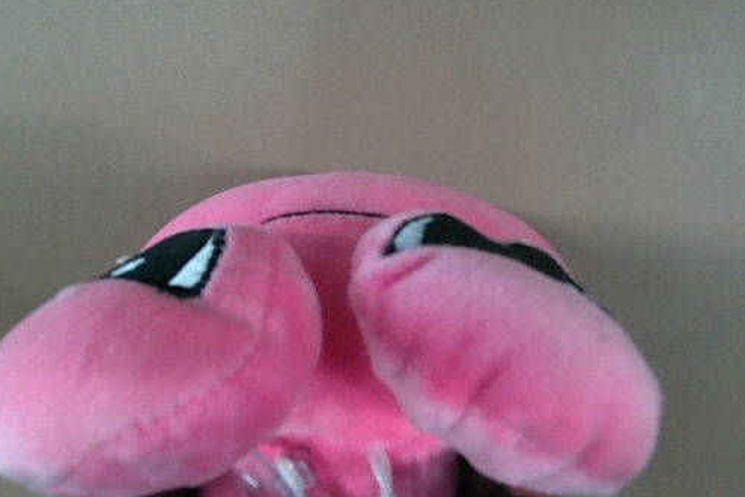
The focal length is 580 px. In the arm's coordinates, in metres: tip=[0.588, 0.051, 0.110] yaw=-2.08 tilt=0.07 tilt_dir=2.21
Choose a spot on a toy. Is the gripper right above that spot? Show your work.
Toy: at (319, 336)
Going straight down, the gripper lands at: (334, 449)
Error right in the image ≈ 0.001 m
Error up in the image ≈ 0.047 m
Image right, in the arm's axes = (cos(yaw), sin(yaw)) = (cos(-2.08), sin(-2.08)) = (-0.487, -0.873)
Image up, in the arm's axes = (-sin(yaw), cos(yaw)) = (0.873, -0.487)
Move = error right · image right + error up · image up = 0.001 · (-0.487, -0.873) + 0.047 · (0.873, -0.487) = (0.041, -0.024) m
Target = tip + move = (0.588, 0.051) + (0.041, -0.024) = (0.629, 0.027) m
Distance to move = √(0.041² + (-0.024)²) = 0.048 m
Lined up (within 0.02 m)? 0.048 ≥ 0.02, so no
